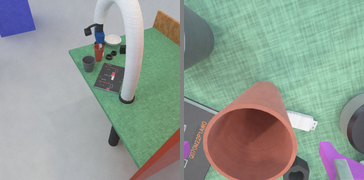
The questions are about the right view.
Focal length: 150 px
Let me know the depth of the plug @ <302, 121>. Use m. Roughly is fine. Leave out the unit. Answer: 0.21
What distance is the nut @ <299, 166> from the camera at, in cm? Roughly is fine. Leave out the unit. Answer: 22
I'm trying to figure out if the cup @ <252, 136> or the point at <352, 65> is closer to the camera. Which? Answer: cup @ <252, 136>
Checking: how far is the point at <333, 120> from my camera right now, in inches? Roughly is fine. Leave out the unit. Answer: 9
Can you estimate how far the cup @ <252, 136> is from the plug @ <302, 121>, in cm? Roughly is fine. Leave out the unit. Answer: 8
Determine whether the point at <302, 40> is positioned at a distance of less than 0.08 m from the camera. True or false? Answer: False.
